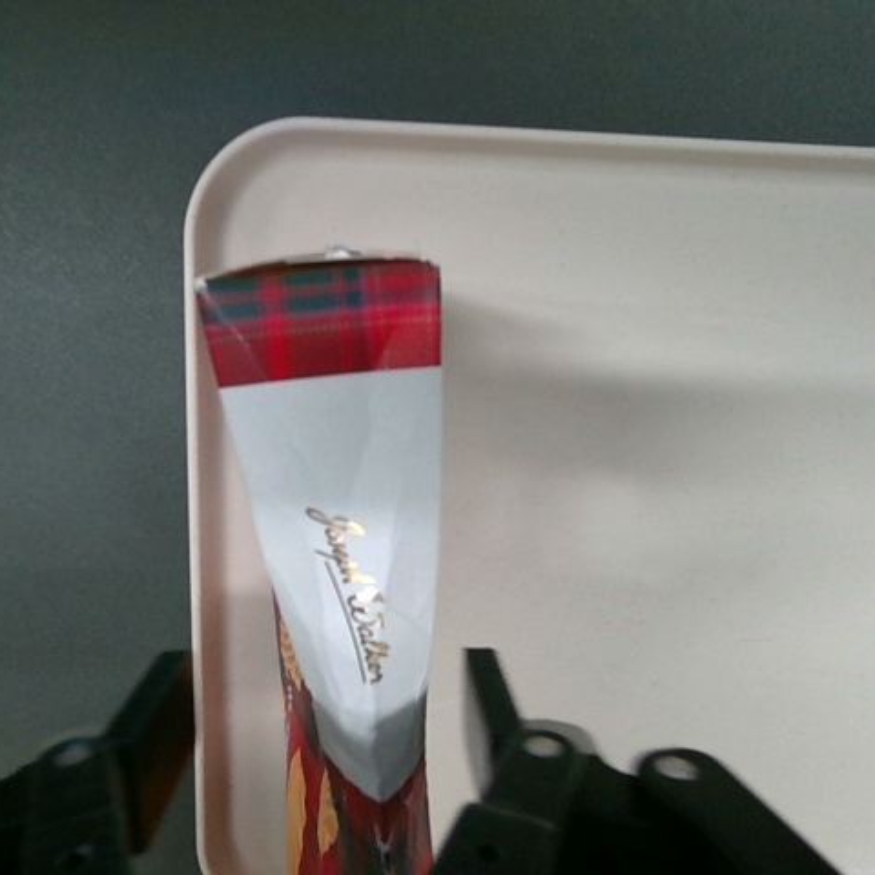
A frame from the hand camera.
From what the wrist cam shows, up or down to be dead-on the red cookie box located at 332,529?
up

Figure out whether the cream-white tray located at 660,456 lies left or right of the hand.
right

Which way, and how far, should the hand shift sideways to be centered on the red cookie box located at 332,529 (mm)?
right by 5 mm

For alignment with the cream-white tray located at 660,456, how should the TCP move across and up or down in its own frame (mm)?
right by 108 mm and up by 37 mm

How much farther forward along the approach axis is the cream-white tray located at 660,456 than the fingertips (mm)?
77 mm

